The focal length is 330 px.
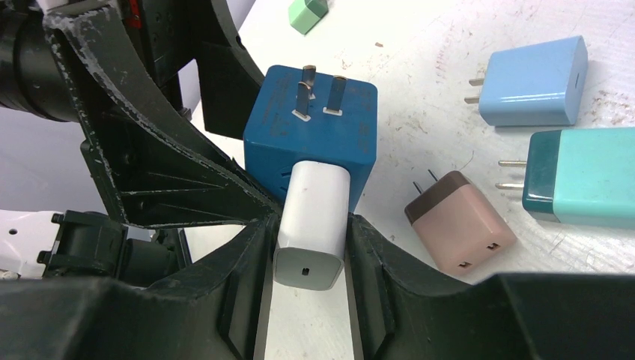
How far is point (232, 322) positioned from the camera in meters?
0.069

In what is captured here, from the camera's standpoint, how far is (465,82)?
22.8 centimetres

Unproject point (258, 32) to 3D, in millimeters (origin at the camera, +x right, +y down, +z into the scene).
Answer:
(-93, -242, 535)

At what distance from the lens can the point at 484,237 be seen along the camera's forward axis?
0.532 feet

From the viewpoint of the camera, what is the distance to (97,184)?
14.7 cm

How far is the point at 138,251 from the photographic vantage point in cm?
43.2

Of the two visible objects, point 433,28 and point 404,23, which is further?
point 404,23

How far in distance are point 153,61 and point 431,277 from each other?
0.527 ft

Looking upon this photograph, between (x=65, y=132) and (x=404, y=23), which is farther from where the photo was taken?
(x=65, y=132)

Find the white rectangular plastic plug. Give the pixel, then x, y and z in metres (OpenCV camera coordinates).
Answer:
[313, 217], at (-0.001, 0.015, 0.124)

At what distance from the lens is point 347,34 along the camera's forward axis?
1.153ft

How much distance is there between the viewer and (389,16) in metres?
0.311

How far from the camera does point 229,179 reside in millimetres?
153

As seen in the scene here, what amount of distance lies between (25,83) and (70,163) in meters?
0.580

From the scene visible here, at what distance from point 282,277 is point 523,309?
112mm

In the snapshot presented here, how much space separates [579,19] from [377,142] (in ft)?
0.475

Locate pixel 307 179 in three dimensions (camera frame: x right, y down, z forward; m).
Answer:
(-0.003, 0.000, 0.134)

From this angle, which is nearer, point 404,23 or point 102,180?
point 102,180
